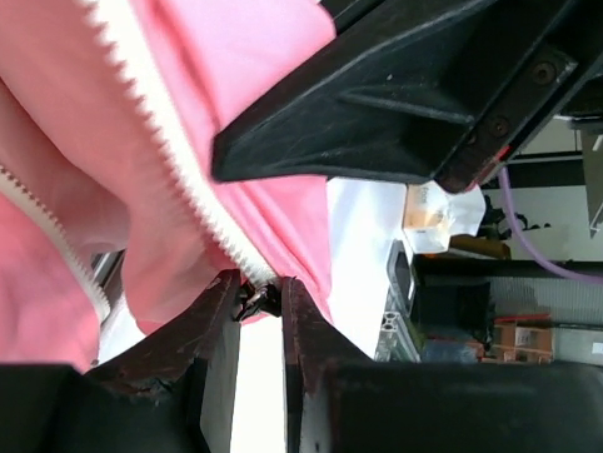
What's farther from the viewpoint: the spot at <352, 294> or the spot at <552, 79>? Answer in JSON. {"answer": "spot at <352, 294>"}
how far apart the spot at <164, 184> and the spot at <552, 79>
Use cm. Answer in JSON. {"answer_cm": 10.8}
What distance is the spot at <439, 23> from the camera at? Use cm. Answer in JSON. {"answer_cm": 11.3}
